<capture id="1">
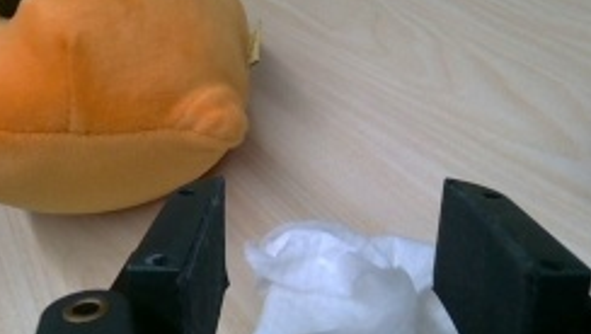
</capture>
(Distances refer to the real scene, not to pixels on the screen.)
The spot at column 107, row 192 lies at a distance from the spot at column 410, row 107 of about five inches.
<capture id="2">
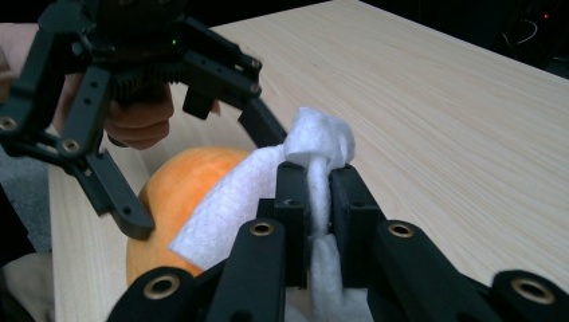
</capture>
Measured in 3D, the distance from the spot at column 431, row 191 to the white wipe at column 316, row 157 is eight inches.
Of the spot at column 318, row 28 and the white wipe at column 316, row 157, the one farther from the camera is the spot at column 318, row 28.
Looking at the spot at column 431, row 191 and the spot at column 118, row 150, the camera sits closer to the spot at column 431, row 191.
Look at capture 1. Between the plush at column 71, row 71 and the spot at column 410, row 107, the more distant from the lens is the spot at column 410, row 107.
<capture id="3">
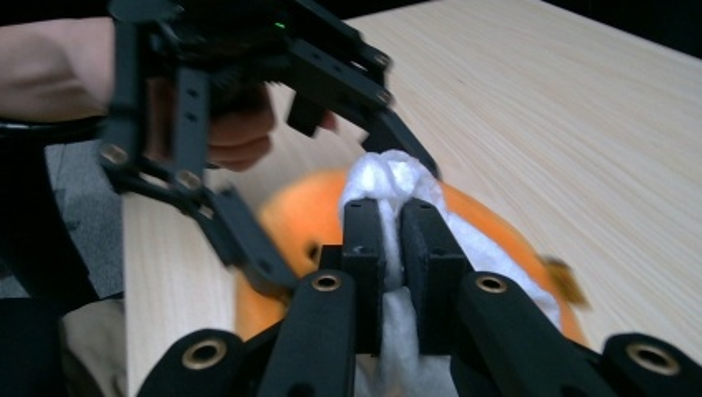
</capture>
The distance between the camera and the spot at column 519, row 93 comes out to fifteen inches.
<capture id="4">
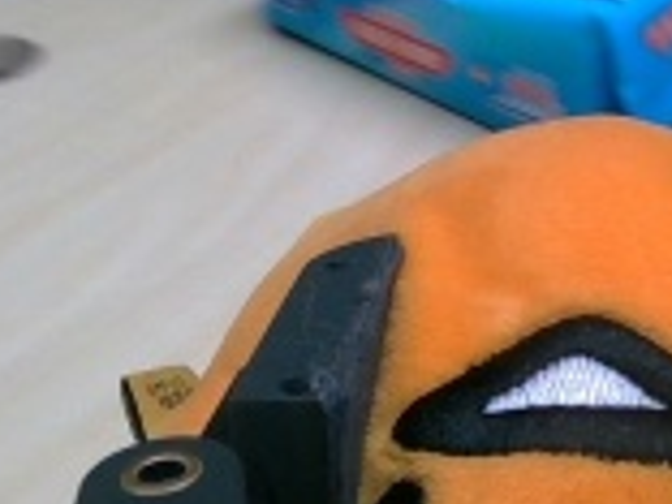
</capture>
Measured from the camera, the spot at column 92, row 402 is eleven inches away.
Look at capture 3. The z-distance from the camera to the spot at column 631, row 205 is ten inches.
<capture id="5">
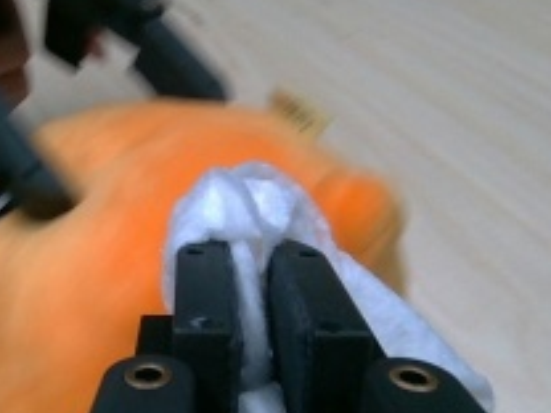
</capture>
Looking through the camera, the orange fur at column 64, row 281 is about four inches away.
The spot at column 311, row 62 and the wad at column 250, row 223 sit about ten inches from each other.
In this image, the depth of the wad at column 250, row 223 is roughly four inches.
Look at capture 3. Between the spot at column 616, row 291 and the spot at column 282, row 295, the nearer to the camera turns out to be the spot at column 282, row 295.
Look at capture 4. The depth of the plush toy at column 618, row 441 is three inches.
